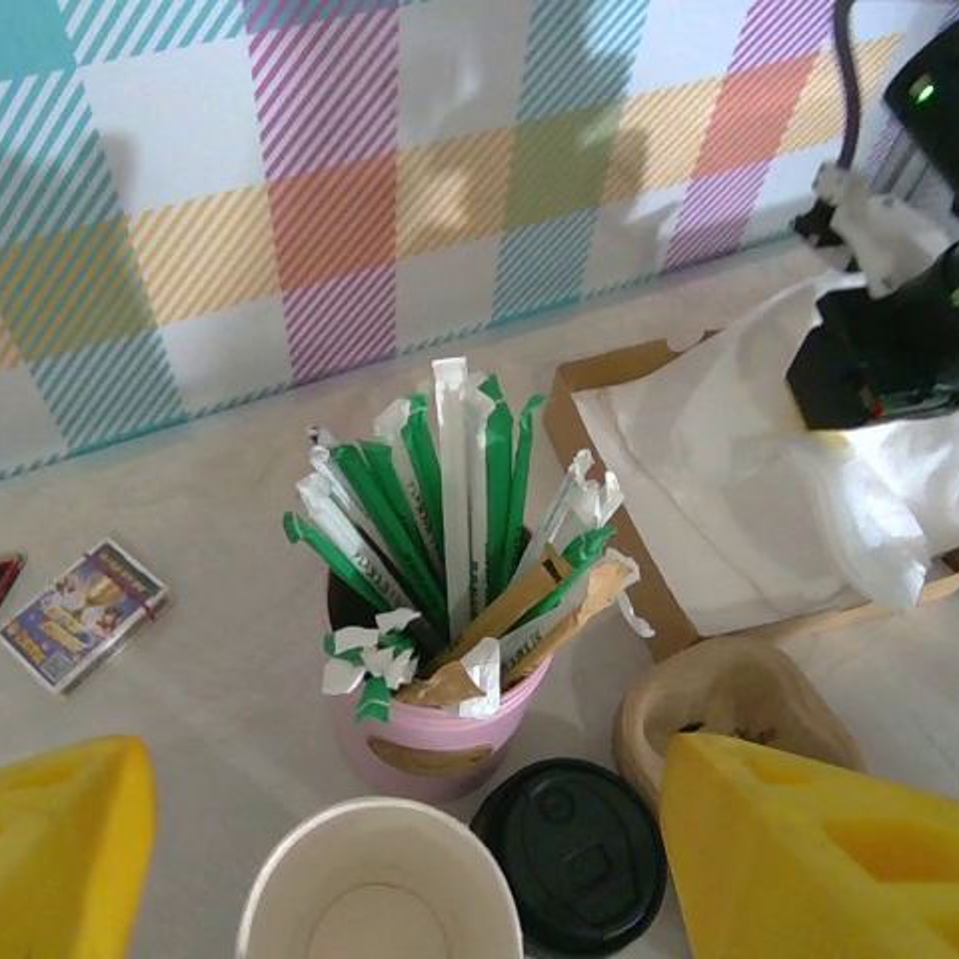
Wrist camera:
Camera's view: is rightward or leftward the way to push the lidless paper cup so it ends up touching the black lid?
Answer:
rightward
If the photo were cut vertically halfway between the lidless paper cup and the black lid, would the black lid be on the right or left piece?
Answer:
right
